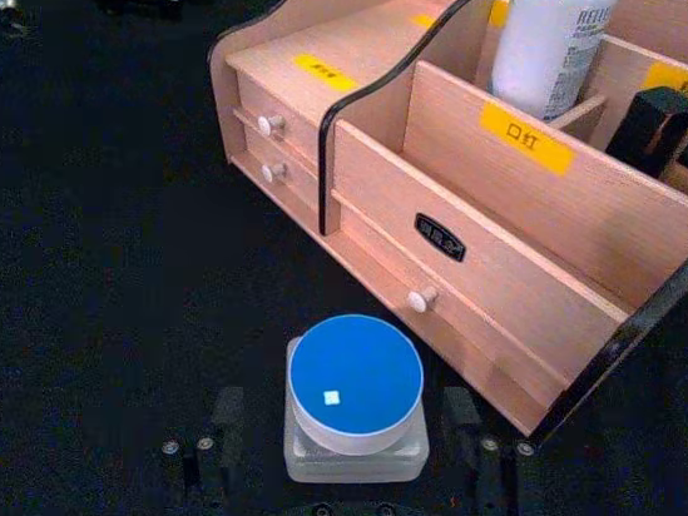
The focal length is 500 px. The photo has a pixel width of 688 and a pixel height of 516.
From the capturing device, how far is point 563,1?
210mm

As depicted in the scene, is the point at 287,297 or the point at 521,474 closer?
the point at 521,474

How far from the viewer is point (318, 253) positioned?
314mm

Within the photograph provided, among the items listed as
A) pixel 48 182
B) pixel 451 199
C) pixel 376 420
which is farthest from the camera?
pixel 48 182

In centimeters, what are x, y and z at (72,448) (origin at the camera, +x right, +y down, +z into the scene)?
(-12.8, 9.0, 22.7)

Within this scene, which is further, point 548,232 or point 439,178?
point 439,178

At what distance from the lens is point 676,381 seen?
0.26 meters

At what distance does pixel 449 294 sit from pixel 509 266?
0.179ft

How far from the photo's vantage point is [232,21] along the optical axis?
1.774ft

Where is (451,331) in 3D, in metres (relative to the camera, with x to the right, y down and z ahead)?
(0.057, 0.039, 0.268)

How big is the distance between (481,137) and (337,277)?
0.377ft

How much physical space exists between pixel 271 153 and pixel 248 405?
17.0 cm

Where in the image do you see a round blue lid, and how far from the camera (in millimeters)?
(355, 385), 194 millimeters

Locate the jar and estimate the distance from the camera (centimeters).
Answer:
(342, 420), 18.5 centimeters

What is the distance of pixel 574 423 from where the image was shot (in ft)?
0.81

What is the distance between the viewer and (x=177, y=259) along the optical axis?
1.004 ft

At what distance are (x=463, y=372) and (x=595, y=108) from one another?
15.0 centimetres

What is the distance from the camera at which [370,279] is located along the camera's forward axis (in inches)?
11.57

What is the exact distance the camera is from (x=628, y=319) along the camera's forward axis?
6.73 inches
